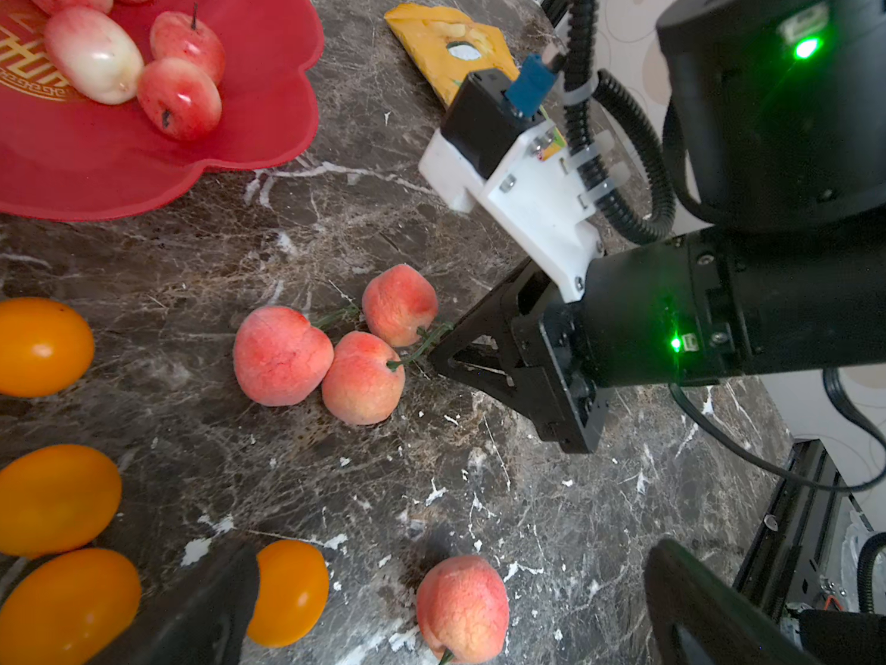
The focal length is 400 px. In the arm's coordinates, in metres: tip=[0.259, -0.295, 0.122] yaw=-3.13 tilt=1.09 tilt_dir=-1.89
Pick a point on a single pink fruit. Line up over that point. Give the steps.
Single pink fruit: at (462, 610)
Where the gripper would land: (333, 570)
Gap right in the picture ~ 0.053 m
Gap up in the picture ~ -0.015 m
Picture right, in the arm's axes = (cos(yaw), sin(yaw)) = (cos(-3.13), sin(-3.13)) = (-1.000, -0.012)
Picture up, in the arm's axes = (-sin(yaw), cos(yaw)) = (0.012, -1.000)
Move = gap right * picture right + gap up * picture up = 0.053 * (-1.000, -0.012) + (-0.015) * (0.012, -1.000) = (-0.053, 0.014) m
Target = tip + move = (0.259, -0.295) + (-0.053, 0.014) = (0.206, -0.281) m
Length of the move = sqrt((-0.053)**2 + 0.014**2) = 0.055 m
Lined up to begin with (within 0.02 m)? 0.055 >= 0.02, so no
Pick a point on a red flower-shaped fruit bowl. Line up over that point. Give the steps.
Red flower-shaped fruit bowl: at (8, 145)
Where the gripper would land: (333, 570)
Gap right in the picture ~ -0.162 m
Gap up in the picture ~ 0.152 m
Picture right, in the arm's axes = (cos(yaw), sin(yaw)) = (cos(-3.13), sin(-3.13)) = (-1.000, -0.012)
Picture up, in the arm's axes = (-sin(yaw), cos(yaw)) = (0.012, -1.000)
Move = gap right * picture right + gap up * picture up = -0.162 * (-1.000, -0.012) + 0.152 * (0.012, -1.000) = (0.164, -0.150) m
Target = tip + move = (0.259, -0.295) + (0.164, -0.150) = (0.423, -0.445) m
Length of the move = sqrt(0.164**2 + (-0.150)**2) = 0.222 m
Lined up to begin with (within 0.02 m)? 0.222 >= 0.02, so no
